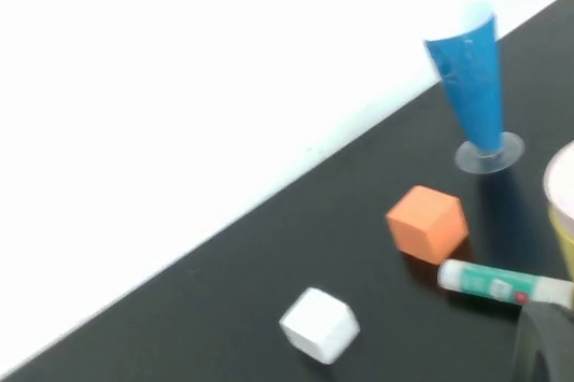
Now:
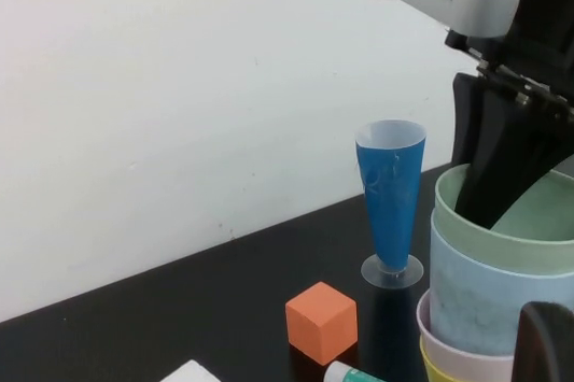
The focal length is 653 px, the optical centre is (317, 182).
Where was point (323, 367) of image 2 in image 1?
[437, 266]
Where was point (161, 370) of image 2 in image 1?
[288, 300]
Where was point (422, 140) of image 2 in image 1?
[490, 15]
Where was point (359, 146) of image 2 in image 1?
[427, 41]
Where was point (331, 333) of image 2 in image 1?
[438, 233]
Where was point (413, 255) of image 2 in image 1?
[508, 131]
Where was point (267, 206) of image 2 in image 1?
[349, 118]
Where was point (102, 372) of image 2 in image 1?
[237, 313]
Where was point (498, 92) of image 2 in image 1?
moved
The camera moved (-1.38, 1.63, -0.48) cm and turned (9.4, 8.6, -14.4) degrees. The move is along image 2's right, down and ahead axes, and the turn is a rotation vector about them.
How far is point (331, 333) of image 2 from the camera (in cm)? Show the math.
Match in image 1: (438, 233)
Lens distortion: small
Corrected for the turn = (438, 233) rotated by (-9.4, -8.6, 14.4) degrees = (311, 358)
Parallax in y = 358 - 333 = 25 px
Pixels from centre = 358 - 182 = 176 px
Depth = (focal length * move down - pixels from centre * move ahead) / parallax = (653 * 1.63 - 176 * (-0.48)) / 25 = (1064.39 - (-84.48)) / 25 = 1148.87 / 25 = 46.0 cm
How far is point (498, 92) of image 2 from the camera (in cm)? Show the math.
Match in image 1: it moved, so can't triangulate
Depth ~ 26.9 cm
